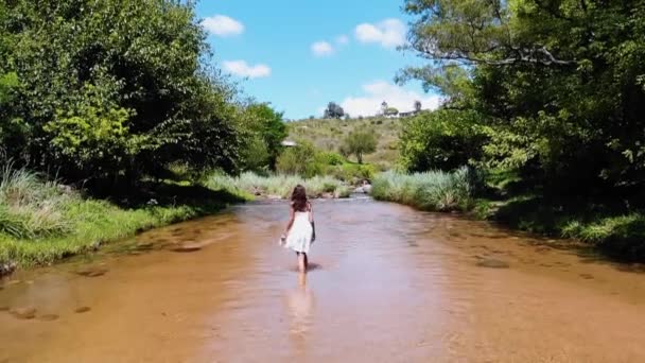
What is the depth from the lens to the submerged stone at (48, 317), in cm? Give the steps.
Opposite edges: (40, 317), (58, 317)
True size parallel to the image plane ≈ 25.9 cm
Apparent size = 58 - 40 = 18 px
Focal length ≈ 590 px
Distance = focal length × true size / apparent size = 590 × 25.9 / 18 = 848.9 cm
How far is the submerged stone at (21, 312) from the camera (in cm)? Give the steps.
Opposite edges: (9, 312), (36, 312)
True size parallel to the image plane ≈ 39.6 cm
Apparent size = 36 - 9 = 27 px
Distance = focal length × true size / apparent size = 590 × 39.6 / 27 = 865.3 cm
